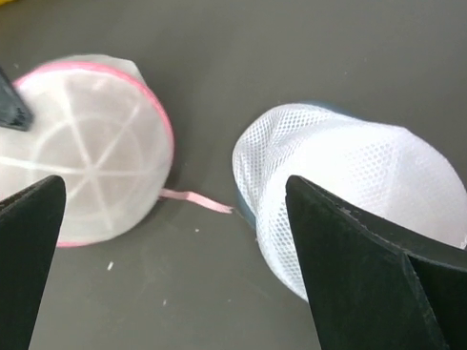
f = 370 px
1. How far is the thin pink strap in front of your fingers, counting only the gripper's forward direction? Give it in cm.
That'd be 11.0cm.
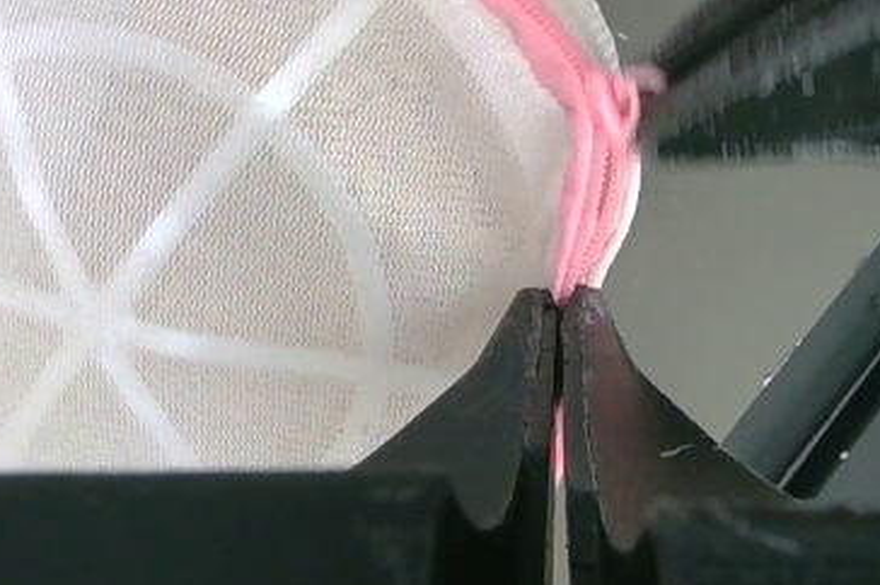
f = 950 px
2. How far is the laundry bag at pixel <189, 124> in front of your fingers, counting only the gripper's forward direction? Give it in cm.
That'd be 1.2cm.
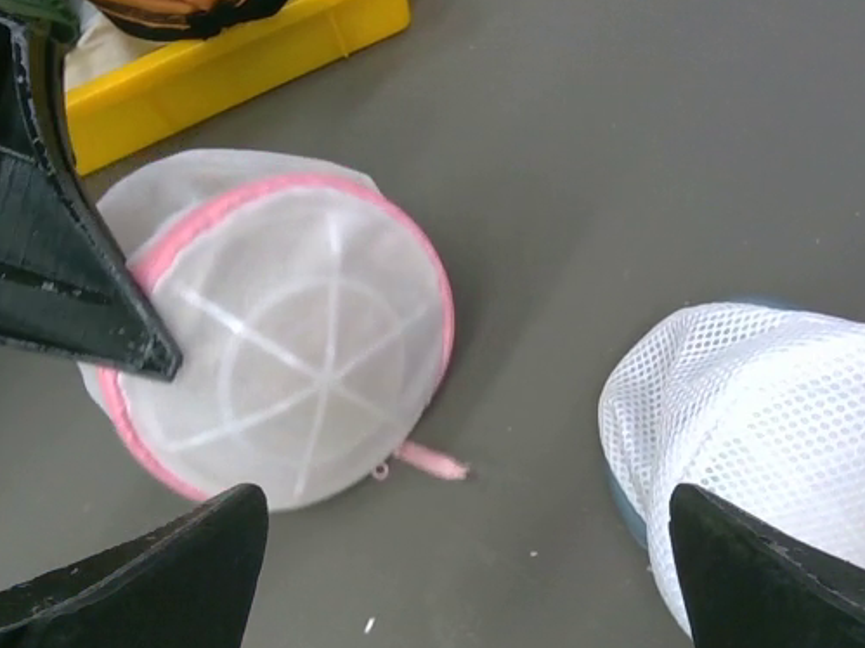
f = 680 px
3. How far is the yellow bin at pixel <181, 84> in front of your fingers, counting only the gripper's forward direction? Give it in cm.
That'd be 33.0cm.
